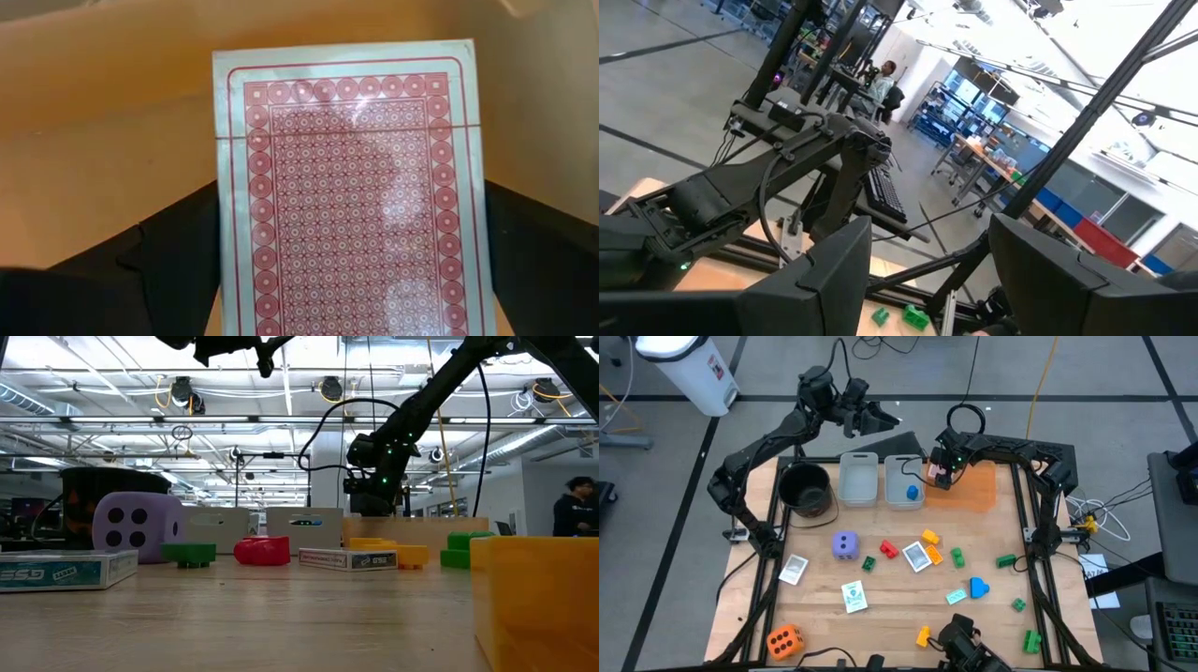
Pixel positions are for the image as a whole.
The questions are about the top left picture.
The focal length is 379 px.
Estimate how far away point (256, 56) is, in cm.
9.1
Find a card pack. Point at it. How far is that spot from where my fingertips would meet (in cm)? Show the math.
Where the fingertips would meet: pixel (348, 193), depth ≈ 10.9 cm
Card pack: pixel (352, 160), depth ≈ 9.1 cm
Ahead = object depth − fingertip depth = 9.1 − 10.9 = -1.8 cm
Right of the fingertips ≈ -0.1 cm
Down from the fingertips ≈ -1.1 cm
Straight-line distance = √(ahead² + right² + down²) = √((-1.8)² + (-0.1)² + (-1.1)²) = 2.1 cm
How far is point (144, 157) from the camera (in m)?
0.128
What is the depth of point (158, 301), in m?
0.064
